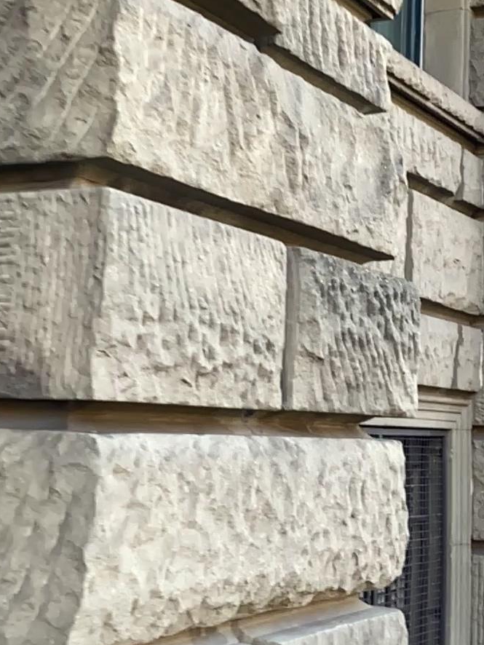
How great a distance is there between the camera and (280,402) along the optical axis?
3059 millimetres

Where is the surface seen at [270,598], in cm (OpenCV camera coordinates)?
(7, 69, 303)

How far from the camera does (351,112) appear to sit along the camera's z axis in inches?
142

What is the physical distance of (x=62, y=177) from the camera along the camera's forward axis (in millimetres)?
2600

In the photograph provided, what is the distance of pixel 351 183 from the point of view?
3.57 m

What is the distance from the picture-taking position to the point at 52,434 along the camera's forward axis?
2.46m

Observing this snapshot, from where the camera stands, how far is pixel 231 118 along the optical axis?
290 centimetres

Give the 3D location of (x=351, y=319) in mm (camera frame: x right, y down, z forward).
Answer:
(318, -7, 3378)

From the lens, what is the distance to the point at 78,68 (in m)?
2.52

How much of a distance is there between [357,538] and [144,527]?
1.06 metres

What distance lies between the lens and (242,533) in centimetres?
284

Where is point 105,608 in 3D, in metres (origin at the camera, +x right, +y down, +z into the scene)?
(-0.27, 0.57, 2.44)

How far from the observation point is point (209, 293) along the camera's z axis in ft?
9.09
